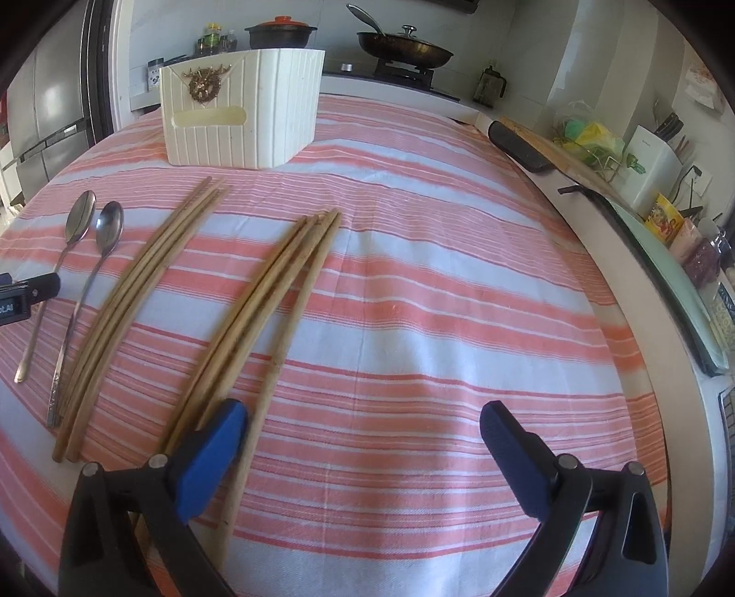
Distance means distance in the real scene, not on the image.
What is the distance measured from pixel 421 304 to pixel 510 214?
0.199 meters

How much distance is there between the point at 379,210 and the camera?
218 millimetres

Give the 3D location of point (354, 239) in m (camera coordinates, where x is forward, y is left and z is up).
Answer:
(0.190, 0.006, 0.053)

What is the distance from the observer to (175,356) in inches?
4.60

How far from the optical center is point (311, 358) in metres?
0.132

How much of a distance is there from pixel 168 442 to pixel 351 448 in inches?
3.17

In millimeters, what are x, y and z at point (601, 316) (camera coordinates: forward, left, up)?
(198, -228, 1)

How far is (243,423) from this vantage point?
103 millimetres

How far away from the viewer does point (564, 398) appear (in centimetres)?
13.9

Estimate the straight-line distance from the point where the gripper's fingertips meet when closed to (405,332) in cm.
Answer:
4.1

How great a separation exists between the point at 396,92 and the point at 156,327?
2.357 ft

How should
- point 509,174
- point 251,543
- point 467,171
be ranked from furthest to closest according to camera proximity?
point 509,174, point 467,171, point 251,543

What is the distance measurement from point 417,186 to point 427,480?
0.256 metres

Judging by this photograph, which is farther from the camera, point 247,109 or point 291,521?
point 247,109

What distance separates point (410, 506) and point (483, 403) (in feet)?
0.212

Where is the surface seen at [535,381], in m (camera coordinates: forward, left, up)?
(0.144, -0.104, -0.039)

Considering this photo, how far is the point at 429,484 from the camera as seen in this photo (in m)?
0.102

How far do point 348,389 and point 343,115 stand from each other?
18.47 inches

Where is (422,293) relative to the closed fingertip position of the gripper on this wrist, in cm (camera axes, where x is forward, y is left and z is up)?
(3.9, -3.5, 5.1)

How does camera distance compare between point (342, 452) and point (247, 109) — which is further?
point (247, 109)

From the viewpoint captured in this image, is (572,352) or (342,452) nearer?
(342,452)

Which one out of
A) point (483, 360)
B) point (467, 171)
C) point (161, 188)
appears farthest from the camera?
point (467, 171)

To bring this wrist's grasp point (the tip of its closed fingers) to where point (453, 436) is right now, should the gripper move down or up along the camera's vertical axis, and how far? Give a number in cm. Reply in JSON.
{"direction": "down", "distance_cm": 1.9}

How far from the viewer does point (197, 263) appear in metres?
0.155

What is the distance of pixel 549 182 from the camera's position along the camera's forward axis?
0.313m

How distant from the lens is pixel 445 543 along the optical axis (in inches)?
3.37

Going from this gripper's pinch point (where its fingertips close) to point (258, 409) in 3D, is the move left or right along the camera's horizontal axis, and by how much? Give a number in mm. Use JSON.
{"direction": "left", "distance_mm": 46}
